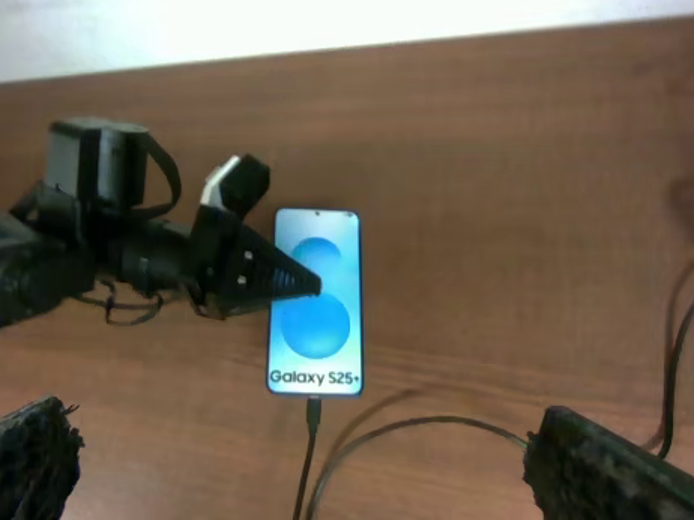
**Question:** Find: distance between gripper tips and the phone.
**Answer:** About 29.9 cm.

